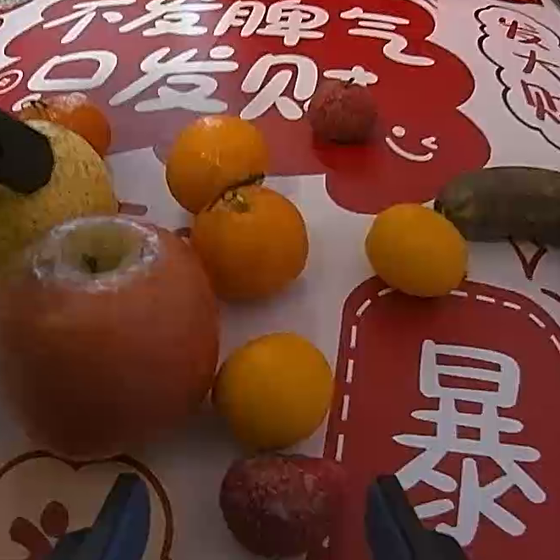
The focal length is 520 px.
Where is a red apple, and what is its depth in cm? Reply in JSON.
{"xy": [101, 324], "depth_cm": 11.7}
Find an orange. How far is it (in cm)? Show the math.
Position in the image: (219, 152)
Endpoints: (166, 183), (259, 132)
Size in pixels = √((259 − 166)² + (183 − 132)²) = 106 px
Actual size ≈ 3.9 cm
Distance from the camera = focal length × actual size / size in pixels = 520 × 3.9 / 106 = 19.1 cm
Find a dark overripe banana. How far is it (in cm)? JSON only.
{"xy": [557, 210], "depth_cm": 17.6}
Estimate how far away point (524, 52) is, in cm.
29.2
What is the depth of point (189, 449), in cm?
15.6
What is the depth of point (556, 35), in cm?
31.8
